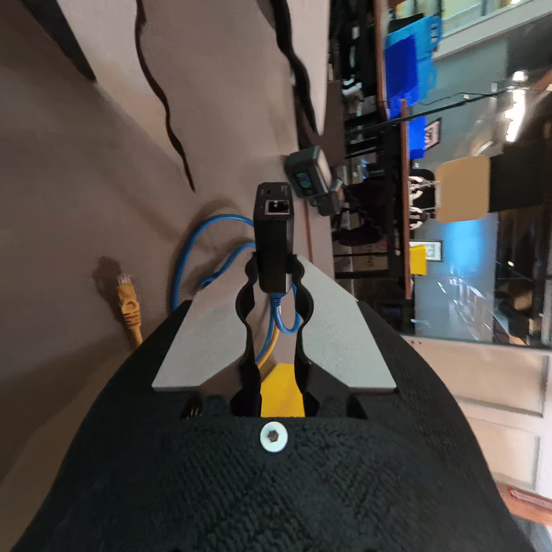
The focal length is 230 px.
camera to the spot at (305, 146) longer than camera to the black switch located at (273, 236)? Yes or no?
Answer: Yes.
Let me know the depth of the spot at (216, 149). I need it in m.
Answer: 0.260 m.
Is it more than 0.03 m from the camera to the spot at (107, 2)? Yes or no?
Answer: Yes.
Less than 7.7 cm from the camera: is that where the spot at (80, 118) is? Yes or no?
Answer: No.
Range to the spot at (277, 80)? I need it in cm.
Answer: 38.4 cm.
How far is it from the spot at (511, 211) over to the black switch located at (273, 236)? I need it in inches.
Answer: 163.7 in.
